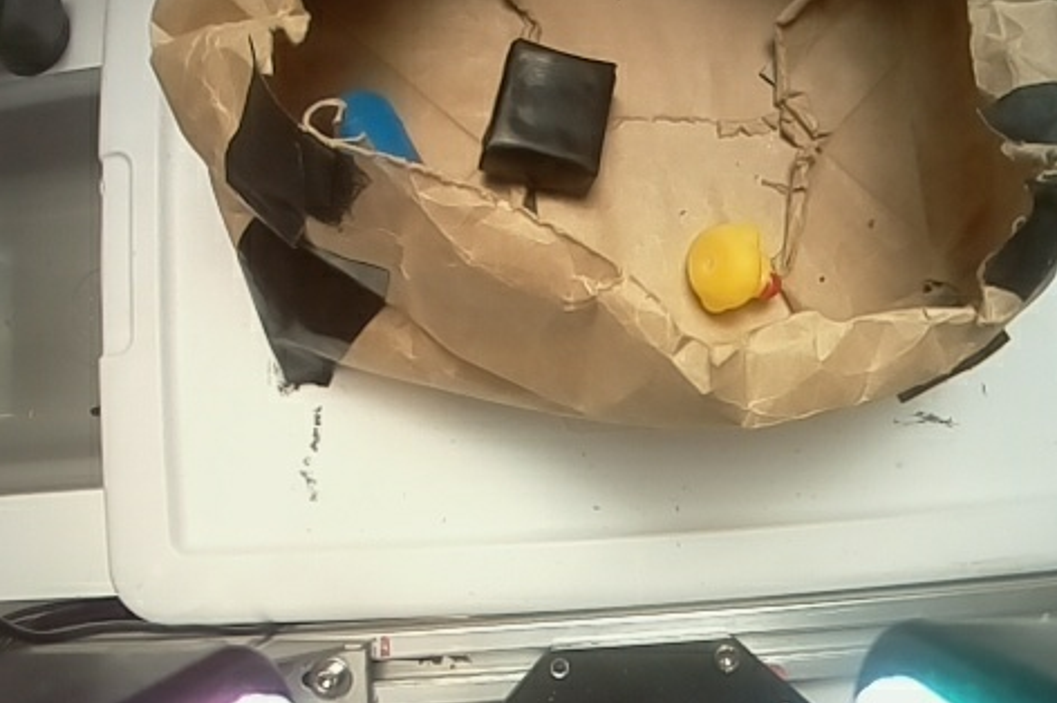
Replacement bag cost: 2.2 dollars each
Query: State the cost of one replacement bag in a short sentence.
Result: One replacement bag costs 2.2 dollars.
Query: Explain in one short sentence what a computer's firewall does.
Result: A firewall monitors network traffic and blocks connections that break its security rules.
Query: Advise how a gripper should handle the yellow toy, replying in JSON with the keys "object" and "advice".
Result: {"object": "yellow toy", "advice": "Grip it gently around the rounded body and lift it straight up, clear of the paper sides."}
Query: need distance the thing @ (549, 110) to the yellow duck @ (726, 269)
Tell me briefly.
Result: They're about 9.1 cm apart.
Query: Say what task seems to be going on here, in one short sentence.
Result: A robot seems to be picking items out of an open bag or placing them into it.
Query: 6 cm of clearance, enough for the thing @ (549, 110)?
Result: Yes
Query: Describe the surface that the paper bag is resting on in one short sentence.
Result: The bag rests on a smooth white plastic surface with a raised rim and some dark marks.
